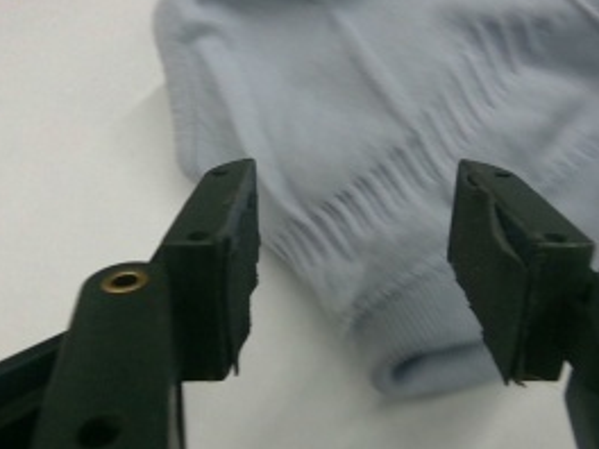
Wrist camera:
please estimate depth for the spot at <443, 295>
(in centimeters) 12.5 cm.
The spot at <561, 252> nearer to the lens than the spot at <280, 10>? Yes.
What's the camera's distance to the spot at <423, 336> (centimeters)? 12.2 cm.
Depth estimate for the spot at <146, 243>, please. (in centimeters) 19.5 cm.
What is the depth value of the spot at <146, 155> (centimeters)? 22.4 cm.
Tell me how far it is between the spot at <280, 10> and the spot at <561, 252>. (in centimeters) 14.0 cm.
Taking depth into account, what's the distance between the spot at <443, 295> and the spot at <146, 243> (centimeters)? 12.0 cm.
